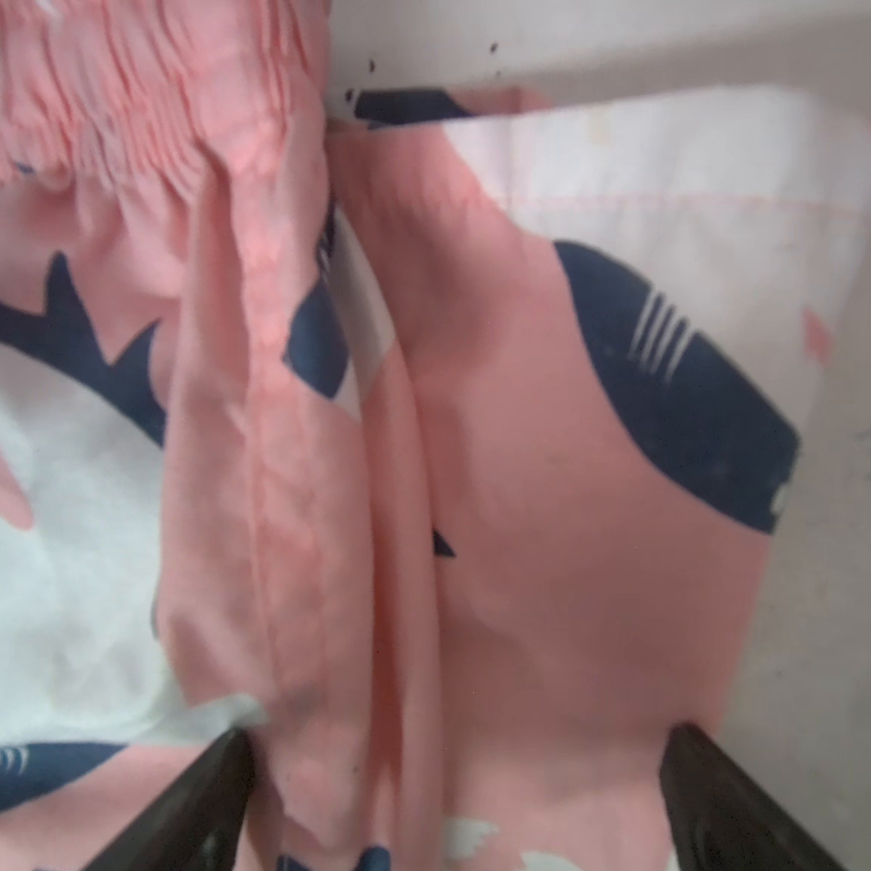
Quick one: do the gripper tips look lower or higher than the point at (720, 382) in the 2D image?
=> Lower.
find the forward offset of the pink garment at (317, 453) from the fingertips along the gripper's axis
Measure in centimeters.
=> 1.3 cm.
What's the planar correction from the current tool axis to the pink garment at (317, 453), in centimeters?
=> Left by 2.3 cm, up by 5.2 cm.
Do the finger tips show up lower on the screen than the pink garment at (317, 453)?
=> Yes.
